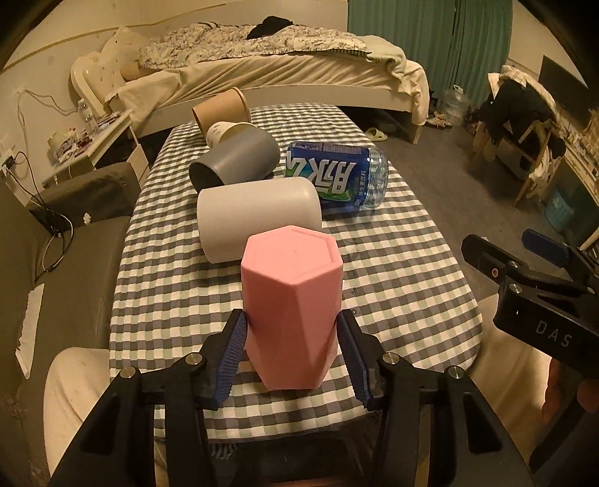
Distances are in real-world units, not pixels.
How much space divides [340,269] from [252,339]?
0.062 m

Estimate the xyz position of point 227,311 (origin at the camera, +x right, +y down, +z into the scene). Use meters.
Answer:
(-0.057, 0.049, 0.198)

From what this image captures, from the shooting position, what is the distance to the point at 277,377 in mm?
132

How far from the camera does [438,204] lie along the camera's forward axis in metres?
1.007

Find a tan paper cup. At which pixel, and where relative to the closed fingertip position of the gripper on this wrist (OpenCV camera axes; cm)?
(221, 111), offset (-11.9, -28.5, 19.7)

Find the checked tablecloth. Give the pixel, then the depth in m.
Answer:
[393, 300], 0.200 m

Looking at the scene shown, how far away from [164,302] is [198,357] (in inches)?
6.13

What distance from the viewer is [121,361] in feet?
0.535

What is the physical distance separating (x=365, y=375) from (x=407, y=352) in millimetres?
135

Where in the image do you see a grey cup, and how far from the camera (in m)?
[236, 161], 0.231 m

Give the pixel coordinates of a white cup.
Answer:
[258, 221]

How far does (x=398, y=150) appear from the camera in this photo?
50.68 inches

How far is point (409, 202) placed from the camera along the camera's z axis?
0.272 metres

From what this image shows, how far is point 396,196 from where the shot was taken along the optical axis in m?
0.279

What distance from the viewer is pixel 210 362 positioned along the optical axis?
7.4cm

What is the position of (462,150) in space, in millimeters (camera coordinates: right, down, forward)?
(1474, -906, 1408)

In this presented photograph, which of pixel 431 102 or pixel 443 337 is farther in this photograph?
pixel 431 102

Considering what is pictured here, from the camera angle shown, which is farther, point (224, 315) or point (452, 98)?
point (452, 98)

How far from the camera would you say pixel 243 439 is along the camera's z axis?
0.138 m

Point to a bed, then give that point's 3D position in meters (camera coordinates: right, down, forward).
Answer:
(262, 67), at (-0.146, -0.980, 0.896)

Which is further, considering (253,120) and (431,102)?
(431,102)

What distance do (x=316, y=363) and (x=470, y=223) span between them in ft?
4.129

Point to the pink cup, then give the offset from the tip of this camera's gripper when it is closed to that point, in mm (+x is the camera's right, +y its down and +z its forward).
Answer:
[292,304], offset (1, -14, -31)
